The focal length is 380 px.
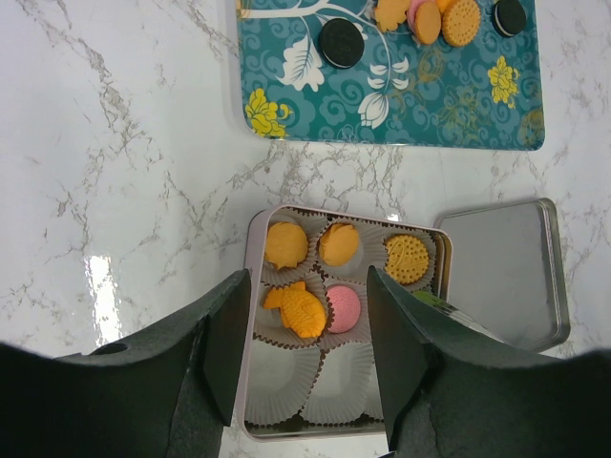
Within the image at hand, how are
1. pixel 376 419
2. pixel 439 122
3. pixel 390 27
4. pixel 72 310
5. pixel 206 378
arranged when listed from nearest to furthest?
pixel 206 378, pixel 72 310, pixel 376 419, pixel 390 27, pixel 439 122

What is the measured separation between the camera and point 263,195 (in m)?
0.342

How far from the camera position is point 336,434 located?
0.311 meters

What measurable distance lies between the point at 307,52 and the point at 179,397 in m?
0.355

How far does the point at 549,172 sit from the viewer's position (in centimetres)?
48.4

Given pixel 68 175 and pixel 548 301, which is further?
pixel 548 301

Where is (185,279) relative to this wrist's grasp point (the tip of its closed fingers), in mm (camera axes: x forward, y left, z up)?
(165, 104, -23)

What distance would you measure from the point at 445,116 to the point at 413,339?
39.1cm

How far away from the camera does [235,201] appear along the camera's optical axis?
1.090ft

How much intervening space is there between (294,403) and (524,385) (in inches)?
11.77

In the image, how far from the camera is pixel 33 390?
0.038 metres

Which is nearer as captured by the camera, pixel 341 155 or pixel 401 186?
pixel 341 155

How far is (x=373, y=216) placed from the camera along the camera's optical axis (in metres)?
0.384

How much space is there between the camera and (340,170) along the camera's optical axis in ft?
1.221

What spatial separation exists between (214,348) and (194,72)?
0.294 metres

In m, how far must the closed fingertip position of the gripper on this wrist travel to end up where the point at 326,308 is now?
0.181

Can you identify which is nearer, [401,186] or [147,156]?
[147,156]

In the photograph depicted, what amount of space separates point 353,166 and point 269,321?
17.2 cm

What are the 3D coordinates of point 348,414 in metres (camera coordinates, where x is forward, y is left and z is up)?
(0.331, -0.034, -0.164)

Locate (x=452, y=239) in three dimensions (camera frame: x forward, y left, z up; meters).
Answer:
(0.420, -0.159, -0.010)

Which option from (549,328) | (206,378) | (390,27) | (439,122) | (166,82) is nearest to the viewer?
(206,378)

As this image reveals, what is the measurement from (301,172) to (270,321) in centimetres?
14.0

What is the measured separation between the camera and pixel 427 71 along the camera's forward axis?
1.350 ft

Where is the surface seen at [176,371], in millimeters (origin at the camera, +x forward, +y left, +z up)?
(68, 25, -26)

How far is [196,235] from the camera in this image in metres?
0.319

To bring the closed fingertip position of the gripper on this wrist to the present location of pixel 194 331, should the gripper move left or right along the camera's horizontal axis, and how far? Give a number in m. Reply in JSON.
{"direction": "left", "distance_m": 0.025}

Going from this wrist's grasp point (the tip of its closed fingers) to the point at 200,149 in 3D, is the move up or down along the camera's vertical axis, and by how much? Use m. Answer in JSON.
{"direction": "up", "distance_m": 0.089}
